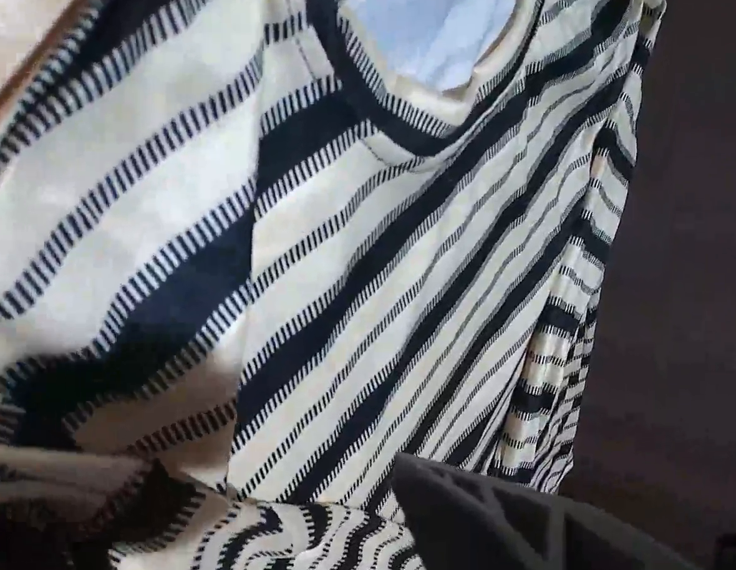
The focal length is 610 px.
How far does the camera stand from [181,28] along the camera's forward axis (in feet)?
0.328

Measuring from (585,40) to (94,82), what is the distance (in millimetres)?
290

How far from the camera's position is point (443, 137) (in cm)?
20.4

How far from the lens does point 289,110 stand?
0.140 meters

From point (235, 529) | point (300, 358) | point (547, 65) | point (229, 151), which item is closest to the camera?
point (229, 151)

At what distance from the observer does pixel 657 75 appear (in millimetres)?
957

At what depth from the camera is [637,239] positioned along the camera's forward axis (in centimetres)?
111.6

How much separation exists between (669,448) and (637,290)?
378 mm

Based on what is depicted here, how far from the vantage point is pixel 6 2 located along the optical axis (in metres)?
0.080

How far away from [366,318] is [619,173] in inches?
11.76

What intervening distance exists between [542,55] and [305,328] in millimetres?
181

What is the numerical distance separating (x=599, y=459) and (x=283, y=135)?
1466mm

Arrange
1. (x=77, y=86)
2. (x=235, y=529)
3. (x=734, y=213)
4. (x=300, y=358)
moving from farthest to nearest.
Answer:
(x=734, y=213) → (x=300, y=358) → (x=235, y=529) → (x=77, y=86)

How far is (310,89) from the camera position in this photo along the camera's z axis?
0.143 meters

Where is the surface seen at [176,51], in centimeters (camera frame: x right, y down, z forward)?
(-3.1, -4.1, 10.0)

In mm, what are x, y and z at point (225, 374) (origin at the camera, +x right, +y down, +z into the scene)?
(-30, 20, 131)

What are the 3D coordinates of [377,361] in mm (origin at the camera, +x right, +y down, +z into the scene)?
(5, 27, 219)

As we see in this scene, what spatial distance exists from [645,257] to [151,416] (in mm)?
1140

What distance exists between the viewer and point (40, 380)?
0.096m

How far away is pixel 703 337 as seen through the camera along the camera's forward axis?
3.771 ft

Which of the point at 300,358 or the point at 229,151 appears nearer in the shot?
the point at 229,151

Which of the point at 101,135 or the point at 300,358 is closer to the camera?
the point at 101,135
